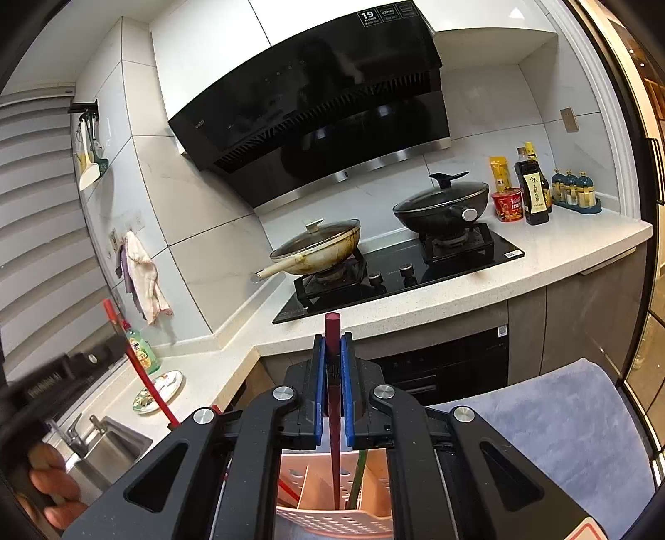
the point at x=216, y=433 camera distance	6 cm
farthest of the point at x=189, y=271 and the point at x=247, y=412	the point at x=189, y=271
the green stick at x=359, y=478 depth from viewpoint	17 cm
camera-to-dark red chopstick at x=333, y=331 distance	11 cm
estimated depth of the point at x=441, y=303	53 cm
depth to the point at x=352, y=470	21 cm
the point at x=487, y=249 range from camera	65 cm
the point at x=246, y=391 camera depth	61 cm
